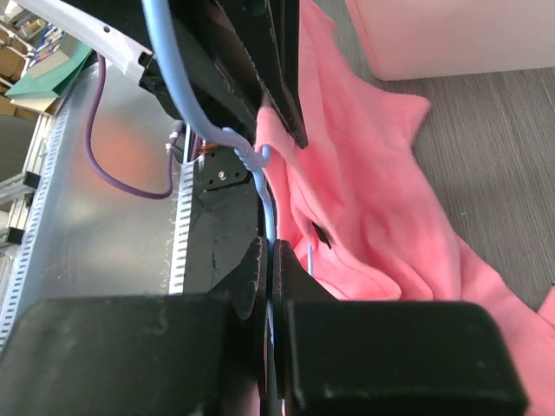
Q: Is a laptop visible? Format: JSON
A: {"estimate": false}
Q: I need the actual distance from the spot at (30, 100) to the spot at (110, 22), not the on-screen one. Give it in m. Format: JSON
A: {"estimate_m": 0.835}
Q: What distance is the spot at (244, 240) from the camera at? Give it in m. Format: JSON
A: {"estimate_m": 0.394}
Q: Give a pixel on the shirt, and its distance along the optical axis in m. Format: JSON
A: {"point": [381, 191], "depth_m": 0.302}
